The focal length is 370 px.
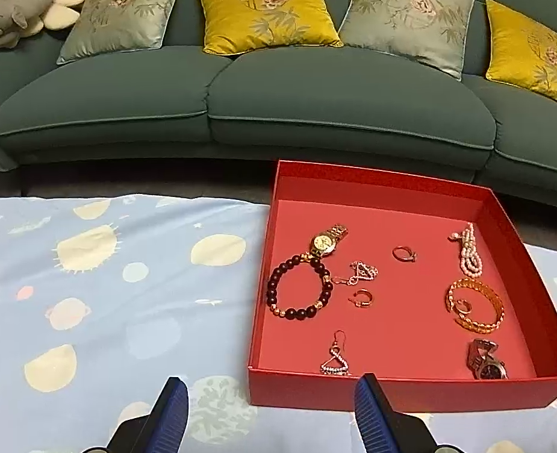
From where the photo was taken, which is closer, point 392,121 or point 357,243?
point 357,243

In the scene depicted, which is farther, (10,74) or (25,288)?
(10,74)

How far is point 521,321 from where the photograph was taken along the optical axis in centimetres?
27.9

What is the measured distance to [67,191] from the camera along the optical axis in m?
1.15

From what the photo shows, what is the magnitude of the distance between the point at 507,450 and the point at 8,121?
127.5 cm

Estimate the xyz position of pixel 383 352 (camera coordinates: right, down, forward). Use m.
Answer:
(0.079, 0.092, 0.260)

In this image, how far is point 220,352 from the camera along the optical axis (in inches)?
10.12

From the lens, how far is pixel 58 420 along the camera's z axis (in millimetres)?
202

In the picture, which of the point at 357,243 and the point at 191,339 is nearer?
the point at 191,339

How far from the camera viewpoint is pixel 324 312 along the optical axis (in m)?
0.29

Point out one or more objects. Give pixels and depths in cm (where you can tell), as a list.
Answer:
- gold watch (327,239): 34.1 cm
- ring (404,253)
- dark watch (486,361): 23.7 cm
- red tray (410,394): 20.2 cm
- green sofa (332,99): 81.8 cm
- gold chain bracelet (476,301)

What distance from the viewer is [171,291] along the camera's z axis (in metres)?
0.30

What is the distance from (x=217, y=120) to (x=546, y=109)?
37.10 inches

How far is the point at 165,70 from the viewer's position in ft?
2.96

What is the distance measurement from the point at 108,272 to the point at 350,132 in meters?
0.65

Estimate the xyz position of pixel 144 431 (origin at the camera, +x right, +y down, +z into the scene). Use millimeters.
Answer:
(-33, 48, 76)

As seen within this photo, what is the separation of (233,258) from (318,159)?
0.62 metres

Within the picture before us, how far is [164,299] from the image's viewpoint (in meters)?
0.29
